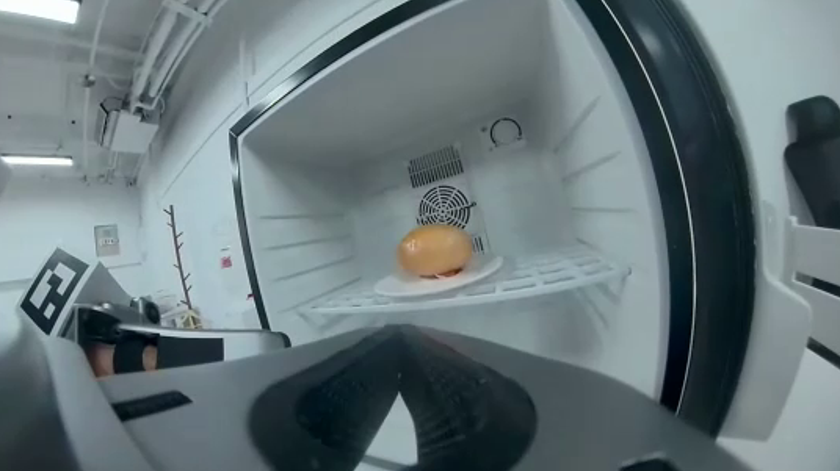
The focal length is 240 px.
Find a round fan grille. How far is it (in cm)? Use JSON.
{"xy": [445, 205], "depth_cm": 36.7}
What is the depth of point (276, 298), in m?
0.26
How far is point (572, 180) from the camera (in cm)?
23.9
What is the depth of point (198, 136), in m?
1.62
